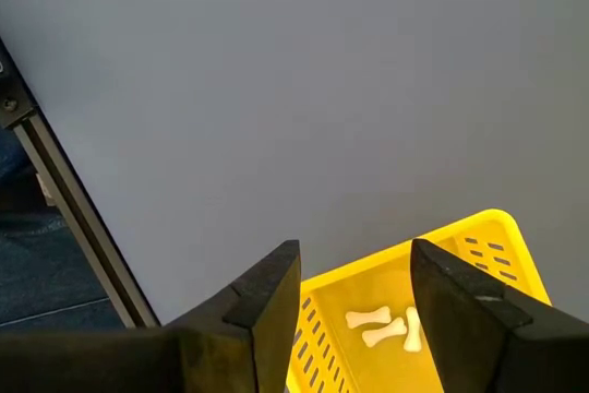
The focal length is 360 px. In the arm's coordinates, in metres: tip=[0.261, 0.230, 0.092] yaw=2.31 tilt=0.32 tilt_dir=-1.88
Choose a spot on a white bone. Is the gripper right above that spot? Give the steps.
White bone: at (396, 329)
Where the gripper would land: (372, 215)
Gap right in the picture ~ 0.014 m
Gap up in the picture ~ -0.064 m
Picture right, in the arm's axes = (cos(yaw), sin(yaw)) = (cos(2.31), sin(2.31)) = (-0.674, 0.739)
Picture up, in the arm's axes = (-sin(yaw), cos(yaw)) = (-0.739, -0.674)
Move = gap right * picture right + gap up * picture up = 0.014 * (-0.674, 0.739) + (-0.064) * (-0.739, -0.674) = (0.038, 0.053) m
New position = tip + move = (0.261, 0.230) + (0.038, 0.053) = (0.299, 0.283) m
Distance to move = sqrt(0.038**2 + 0.053**2) = 0.065 m
Lined up (within 0.02 m)? 0.065 >= 0.02, so no
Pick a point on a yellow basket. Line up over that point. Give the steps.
Yellow basket: at (335, 366)
Where the gripper would land: (372, 215)
Gap right in the picture ~ -0.019 m
Gap up in the picture ~ -0.083 m
Picture right, in the arm's axes = (cos(yaw), sin(yaw)) = (cos(2.31), sin(2.31)) = (-0.674, 0.739)
Picture up, in the arm's axes = (-sin(yaw), cos(yaw)) = (-0.739, -0.674)
Move = gap right * picture right + gap up * picture up = -0.019 * (-0.674, 0.739) + (-0.083) * (-0.739, -0.674) = (0.074, 0.042) m
New position = tip + move = (0.261, 0.230) + (0.074, 0.042) = (0.335, 0.272) m
Distance to move = sqrt(0.074**2 + 0.042**2) = 0.085 m
Lined up already (within 0.02 m)? 0.085 >= 0.02, so no
